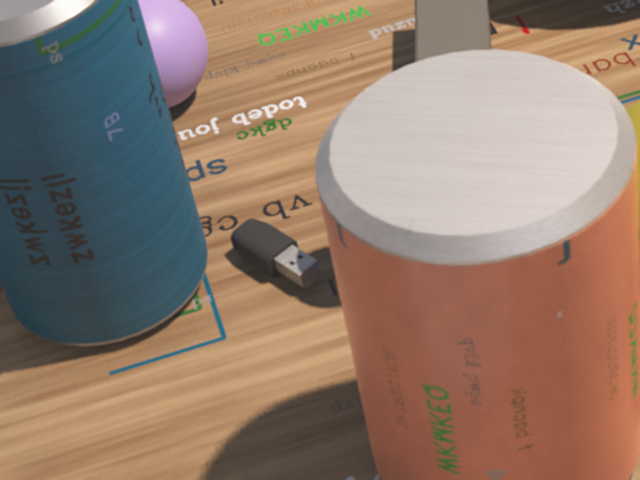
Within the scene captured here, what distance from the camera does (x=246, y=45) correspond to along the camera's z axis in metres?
0.584

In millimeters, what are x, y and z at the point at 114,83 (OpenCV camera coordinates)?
(-56, -43, 421)

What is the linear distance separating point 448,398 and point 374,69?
0.730 ft

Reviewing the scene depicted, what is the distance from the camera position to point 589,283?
0.344 m

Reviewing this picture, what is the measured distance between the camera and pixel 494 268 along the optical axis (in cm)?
33.0

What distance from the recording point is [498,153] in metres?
0.347

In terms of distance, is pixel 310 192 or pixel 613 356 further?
pixel 310 192

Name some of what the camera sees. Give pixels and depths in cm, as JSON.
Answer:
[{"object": "can", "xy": [489, 268], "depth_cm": 33.0}]

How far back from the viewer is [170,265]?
468mm

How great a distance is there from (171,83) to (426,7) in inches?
3.66

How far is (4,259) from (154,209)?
4.8cm

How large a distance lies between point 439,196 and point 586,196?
1.26 inches

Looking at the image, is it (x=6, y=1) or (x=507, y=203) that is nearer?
(x=507, y=203)

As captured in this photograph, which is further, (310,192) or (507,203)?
(310,192)

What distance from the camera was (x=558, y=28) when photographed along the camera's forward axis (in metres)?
0.562

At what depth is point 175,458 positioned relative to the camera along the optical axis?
0.441 metres

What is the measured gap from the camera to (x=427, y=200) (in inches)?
13.35

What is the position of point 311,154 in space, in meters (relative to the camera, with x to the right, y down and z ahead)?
(-0.003, -0.030, 0.531)
